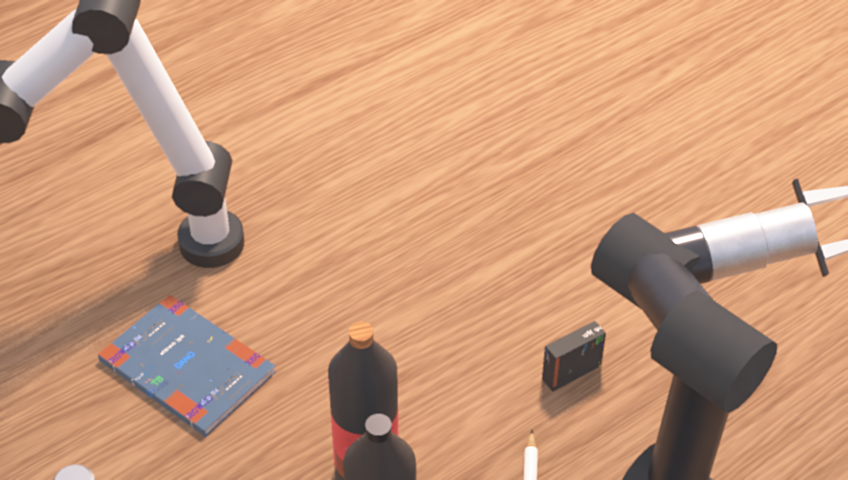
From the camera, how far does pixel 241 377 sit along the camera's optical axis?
2200 mm

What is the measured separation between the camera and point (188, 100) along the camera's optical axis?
2.617m

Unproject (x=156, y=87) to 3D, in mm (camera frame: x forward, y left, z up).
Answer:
(2126, 370, 211)

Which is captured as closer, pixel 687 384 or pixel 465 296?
pixel 687 384

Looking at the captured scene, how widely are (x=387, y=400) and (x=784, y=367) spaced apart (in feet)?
2.118

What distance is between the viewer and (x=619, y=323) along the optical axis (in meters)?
2.290

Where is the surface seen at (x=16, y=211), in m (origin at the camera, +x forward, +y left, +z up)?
(2.440, 0.647, 0.045)

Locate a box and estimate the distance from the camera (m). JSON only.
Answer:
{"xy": [573, 356], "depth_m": 2.169}

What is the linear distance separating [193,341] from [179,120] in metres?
0.325

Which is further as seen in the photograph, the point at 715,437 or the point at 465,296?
the point at 465,296

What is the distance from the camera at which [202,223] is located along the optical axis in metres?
2.314

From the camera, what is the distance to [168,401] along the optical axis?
217.1 cm

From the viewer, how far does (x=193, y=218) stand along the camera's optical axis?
2313 millimetres

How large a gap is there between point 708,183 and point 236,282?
776mm

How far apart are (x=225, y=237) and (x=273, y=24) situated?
55.2 centimetres

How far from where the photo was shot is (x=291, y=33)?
107.75 inches

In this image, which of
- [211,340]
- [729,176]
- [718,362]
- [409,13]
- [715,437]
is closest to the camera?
[718,362]

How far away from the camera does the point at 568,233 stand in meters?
2.412
